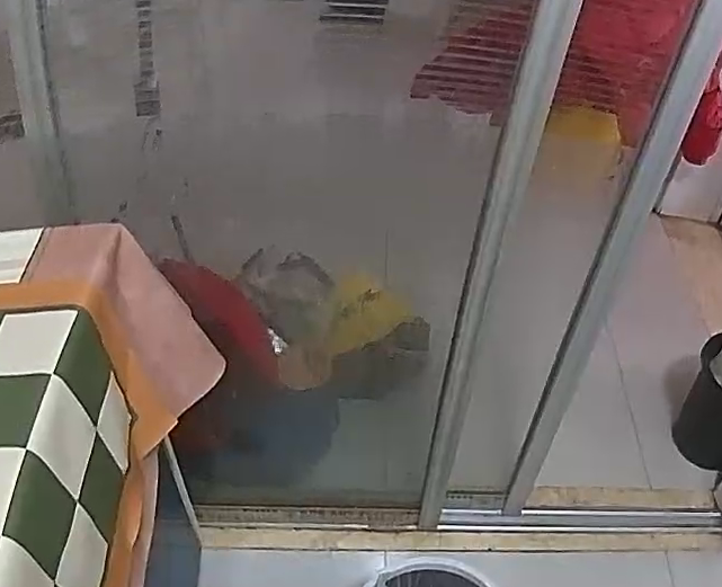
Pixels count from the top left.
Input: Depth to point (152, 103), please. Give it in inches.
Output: 29.7 inches
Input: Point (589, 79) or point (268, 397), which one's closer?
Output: Point (589, 79)
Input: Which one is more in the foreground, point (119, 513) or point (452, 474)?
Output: Point (119, 513)
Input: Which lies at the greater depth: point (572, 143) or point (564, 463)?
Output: Point (564, 463)
